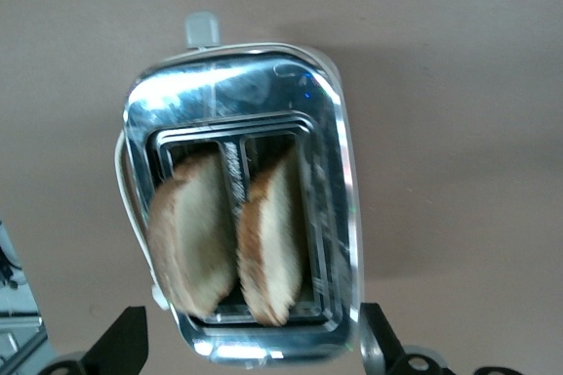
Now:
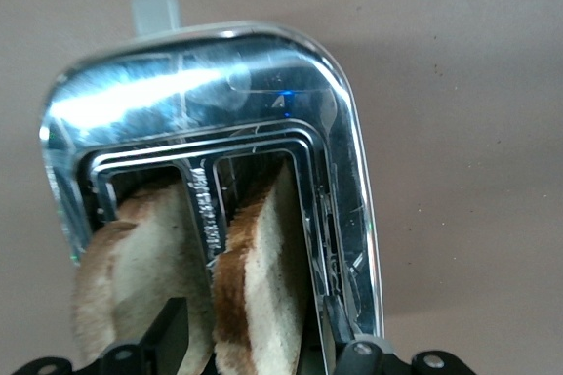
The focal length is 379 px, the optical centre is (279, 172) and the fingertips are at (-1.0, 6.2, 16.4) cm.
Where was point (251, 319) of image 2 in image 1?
[265, 247]
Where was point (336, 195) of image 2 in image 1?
[327, 167]
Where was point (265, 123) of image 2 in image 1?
[278, 114]
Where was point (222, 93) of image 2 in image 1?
[250, 92]
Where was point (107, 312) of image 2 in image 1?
[171, 236]
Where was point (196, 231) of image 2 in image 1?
[228, 191]
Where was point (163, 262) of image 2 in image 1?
[204, 210]
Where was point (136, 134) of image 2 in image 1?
[189, 118]
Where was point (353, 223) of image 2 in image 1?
[338, 186]
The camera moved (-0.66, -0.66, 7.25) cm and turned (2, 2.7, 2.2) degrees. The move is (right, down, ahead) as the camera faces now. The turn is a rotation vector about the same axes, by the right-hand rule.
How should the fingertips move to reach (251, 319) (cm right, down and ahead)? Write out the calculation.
Match in image 1: (265, 247)
Lens distortion: small
With the camera's turn undone = (265, 247) rotated by (-2, -2.7, -2.2) degrees = (250, 262)
Disparity in y = 262 - 319 = -57 px
Pixels from centre = 262 - 172 = 90 px
Depth = (focal length * move down - pixels from centre * move ahead) / disparity = (379 * (-0.66) - 90 * 7.25) / (-57) = (-250.14 - 652.5) / (-57) = -902.64 / (-57) = 15.8 cm
Right of the camera = (x - centre x) * depth / focal length = (251 - 279) * 15.8 / 379 = -1.2 cm
Down from the camera = (y - centre y) * depth / focal length = (319 - 172) * 15.8 / 379 = 6.1 cm
From the fingertips = (right, down, depth) - fingertips = (-1.2, 6.1, 15.8) - (-1.0, 6.2, 16.4) = (-0.2, -0.1, -0.6) cm
Is that point where the fingertips would close? yes
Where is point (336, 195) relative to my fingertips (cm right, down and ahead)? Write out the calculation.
Match in image 1: (327, 167)
Lens distortion: small
With the camera's turn undone = (327, 167) rotated by (-2, -2.7, -2.2) degrees = (309, 179)
Disparity in x = 309 - 336 = -27 px
Pixels from centre = 309 - 279 = 30 px
Depth = (focal length * move right - pixels from centre * move ahead) / disparity = (379 * (-0.66) - 30 * 7.25) / (-27) = (-250.14 - 217.5) / (-27) = -467.64 / (-27) = 17.3 cm
Right of the camera = (x - centre x) * depth / focal length = (336 - 279) * 17.3 / 379 = 2.6 cm
Down from the camera = (y - centre y) * depth / focal length = (195 - 172) * 17.3 / 379 = 1.0 cm
From the fingertips = (right, down, depth) - fingertips = (2.6, 1.0, 17.3) - (-1.0, 6.2, 16.4) = (3.6, -5.2, 0.9) cm
Is that point where the fingertips would close? no
